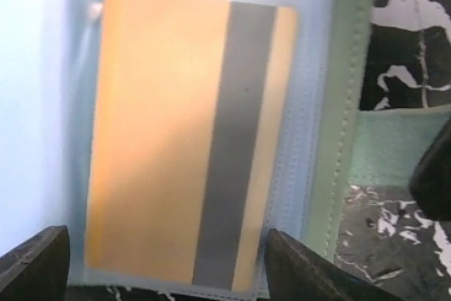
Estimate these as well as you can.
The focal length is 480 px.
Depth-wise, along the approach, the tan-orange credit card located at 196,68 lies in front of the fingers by 31 mm.
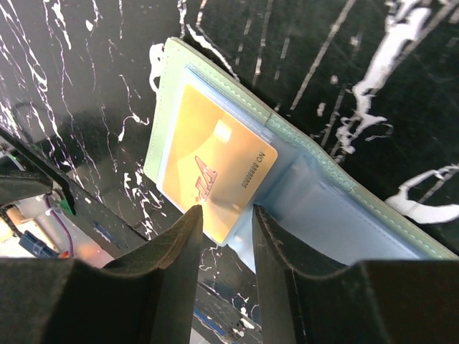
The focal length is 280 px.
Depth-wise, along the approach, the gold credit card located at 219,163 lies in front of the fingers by 16 mm.
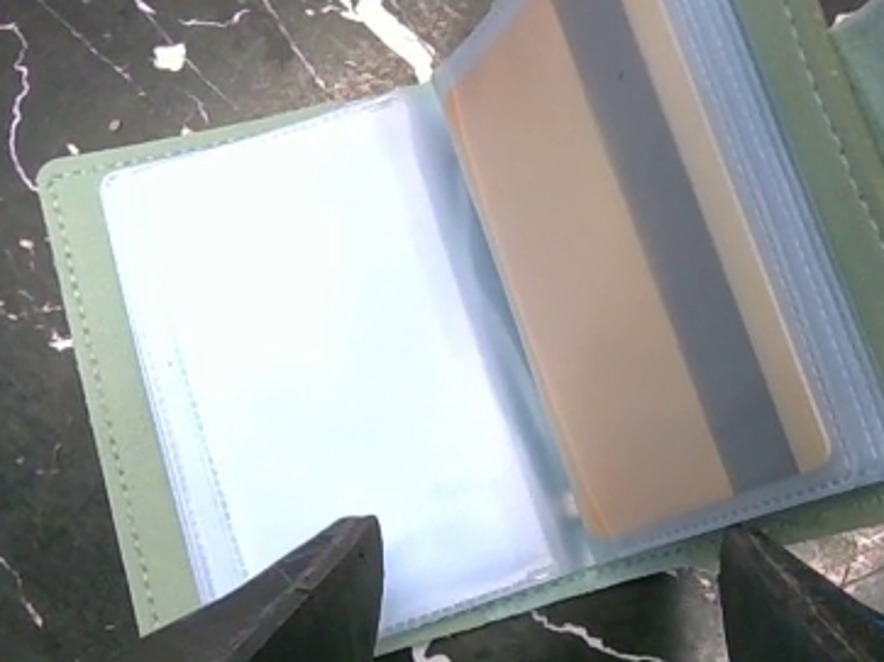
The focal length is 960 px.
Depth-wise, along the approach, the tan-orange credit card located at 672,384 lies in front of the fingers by 15 mm.
